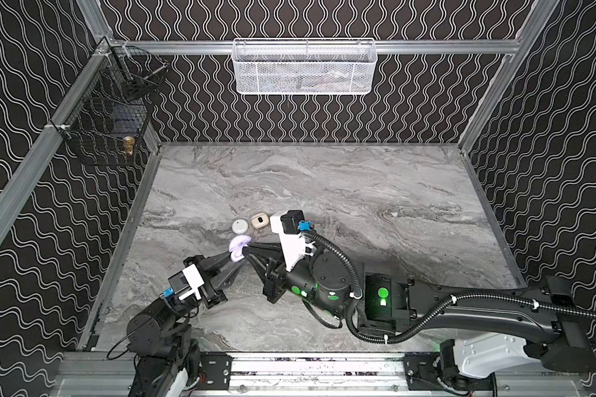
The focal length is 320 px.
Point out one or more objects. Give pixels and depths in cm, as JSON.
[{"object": "brass object in basket", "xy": [128, 141], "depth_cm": 83.1}]
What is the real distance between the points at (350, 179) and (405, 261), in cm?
33.1
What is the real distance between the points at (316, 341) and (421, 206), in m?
0.539
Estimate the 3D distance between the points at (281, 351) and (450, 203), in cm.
69.9
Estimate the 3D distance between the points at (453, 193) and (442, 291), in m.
0.709
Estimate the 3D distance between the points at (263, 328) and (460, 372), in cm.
44.7
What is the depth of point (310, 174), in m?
1.146
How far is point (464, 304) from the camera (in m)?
0.446
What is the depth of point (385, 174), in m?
1.141
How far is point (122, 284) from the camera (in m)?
0.897
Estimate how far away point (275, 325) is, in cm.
83.1
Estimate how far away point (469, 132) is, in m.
1.195
